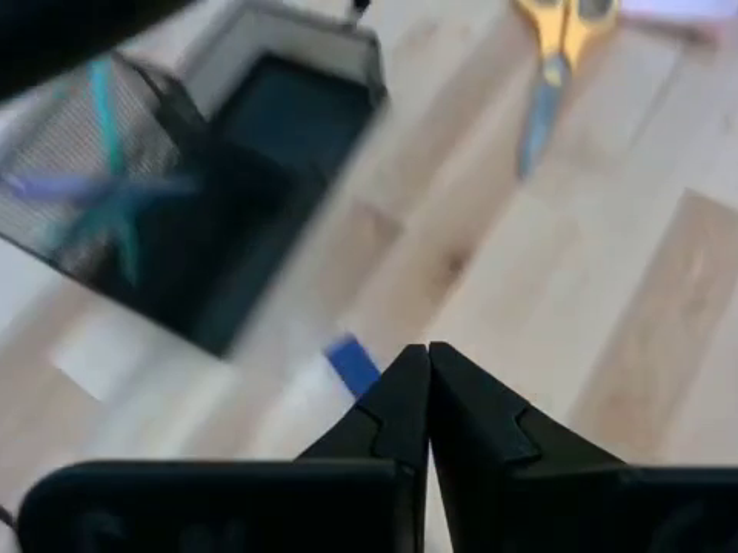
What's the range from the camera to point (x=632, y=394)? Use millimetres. Its depth is about 258 mm.
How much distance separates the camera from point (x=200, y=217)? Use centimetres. Depth: 30.3 cm.
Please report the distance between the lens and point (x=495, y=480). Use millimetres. Depth: 61 mm.
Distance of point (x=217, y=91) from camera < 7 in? No.
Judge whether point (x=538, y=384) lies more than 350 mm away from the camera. No.
